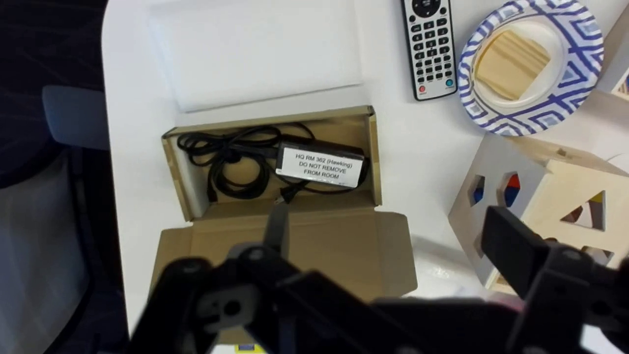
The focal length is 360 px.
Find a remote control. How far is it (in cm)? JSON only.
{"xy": [431, 44], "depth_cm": 39.9}
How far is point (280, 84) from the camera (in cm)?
44.4
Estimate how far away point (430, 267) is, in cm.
53.1
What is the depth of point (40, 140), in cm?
134.2
